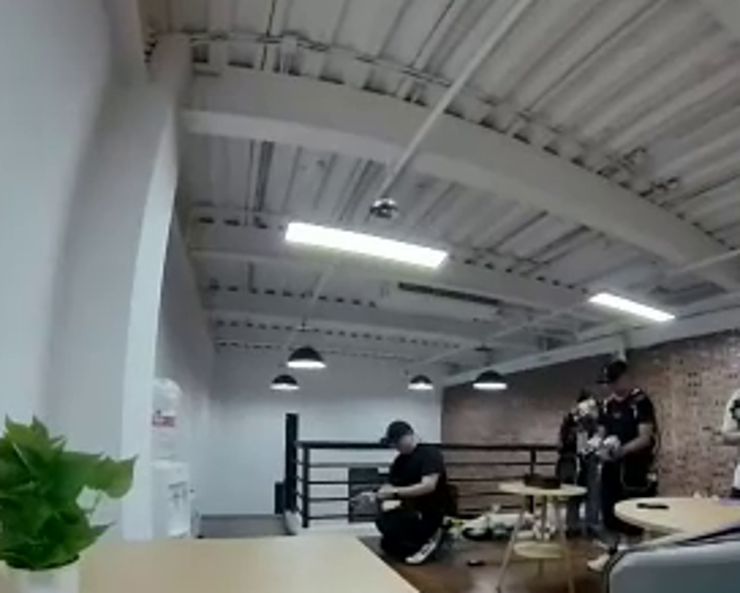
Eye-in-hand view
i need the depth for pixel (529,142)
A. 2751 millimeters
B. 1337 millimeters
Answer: A
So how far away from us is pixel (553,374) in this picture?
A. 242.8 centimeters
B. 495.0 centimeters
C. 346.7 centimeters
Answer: B
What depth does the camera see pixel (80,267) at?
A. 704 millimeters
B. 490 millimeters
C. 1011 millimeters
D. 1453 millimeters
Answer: D
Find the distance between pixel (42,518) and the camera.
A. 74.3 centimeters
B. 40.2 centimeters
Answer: B
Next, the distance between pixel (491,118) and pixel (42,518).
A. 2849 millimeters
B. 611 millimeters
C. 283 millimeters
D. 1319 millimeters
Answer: A
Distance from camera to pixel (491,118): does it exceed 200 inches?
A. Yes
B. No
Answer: B
